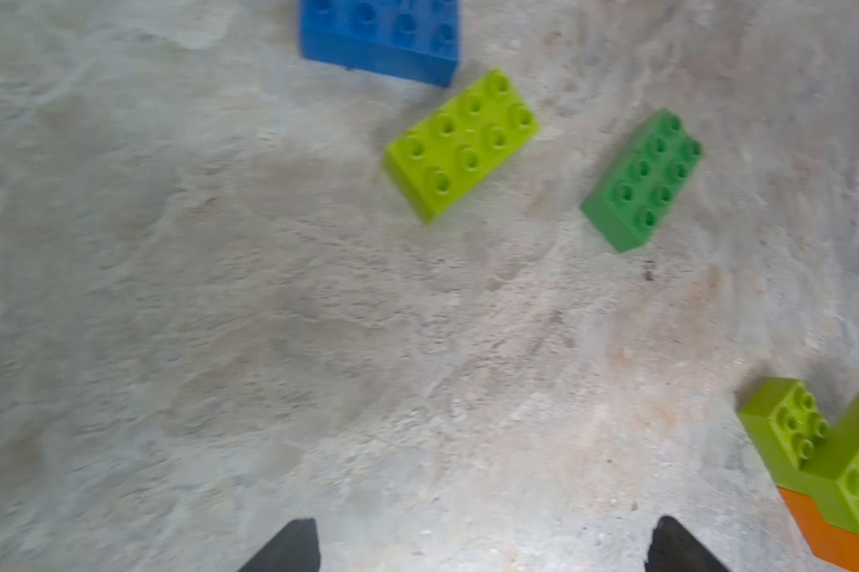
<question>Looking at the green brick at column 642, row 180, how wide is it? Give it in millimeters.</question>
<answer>34</answer>
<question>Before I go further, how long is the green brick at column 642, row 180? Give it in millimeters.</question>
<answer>65</answer>
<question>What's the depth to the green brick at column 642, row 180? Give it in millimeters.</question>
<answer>199</answer>
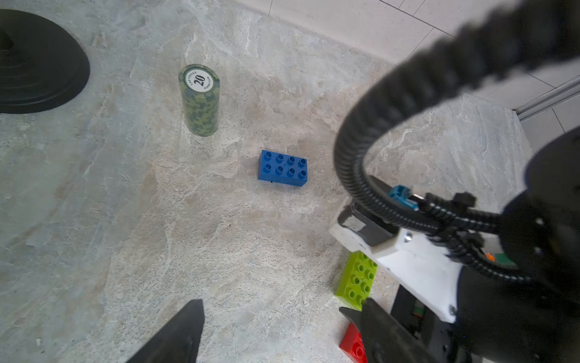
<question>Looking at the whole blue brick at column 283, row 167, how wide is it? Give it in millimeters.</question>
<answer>35</answer>
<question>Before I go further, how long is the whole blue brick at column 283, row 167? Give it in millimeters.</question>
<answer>65</answer>
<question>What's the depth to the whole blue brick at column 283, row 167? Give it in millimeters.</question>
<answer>253</answer>
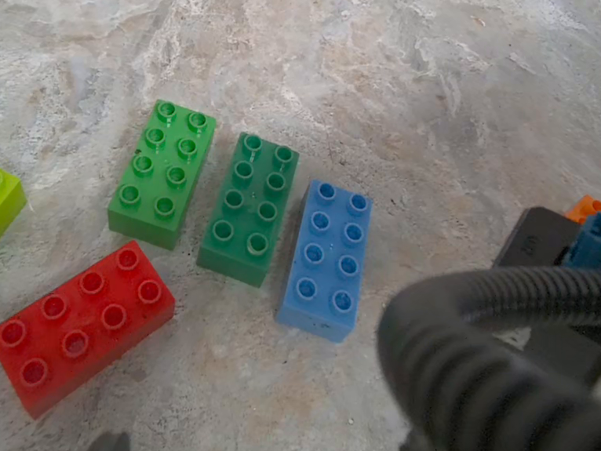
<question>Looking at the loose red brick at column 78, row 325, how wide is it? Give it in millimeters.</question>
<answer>33</answer>
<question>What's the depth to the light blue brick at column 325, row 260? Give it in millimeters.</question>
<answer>230</answer>
